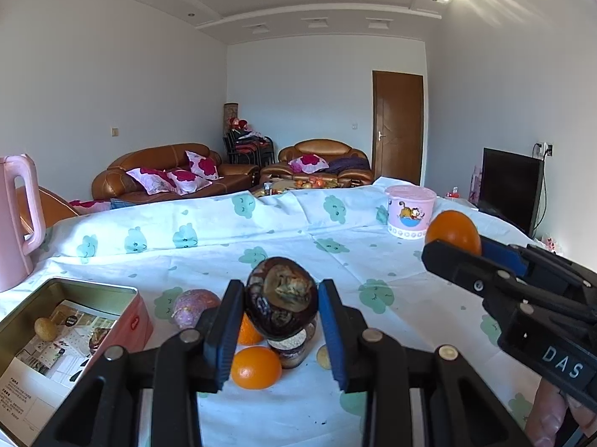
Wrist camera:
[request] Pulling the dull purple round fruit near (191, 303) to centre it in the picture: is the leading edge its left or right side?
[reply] Right
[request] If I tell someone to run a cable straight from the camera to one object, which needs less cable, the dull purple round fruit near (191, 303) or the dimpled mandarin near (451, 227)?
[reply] The dimpled mandarin
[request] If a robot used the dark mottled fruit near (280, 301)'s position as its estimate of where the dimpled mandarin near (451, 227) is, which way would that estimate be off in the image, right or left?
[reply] Left
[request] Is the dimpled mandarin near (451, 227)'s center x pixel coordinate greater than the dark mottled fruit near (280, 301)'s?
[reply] Yes
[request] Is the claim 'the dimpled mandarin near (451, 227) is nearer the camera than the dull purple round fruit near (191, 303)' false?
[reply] No
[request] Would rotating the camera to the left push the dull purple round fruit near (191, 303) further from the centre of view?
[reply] No
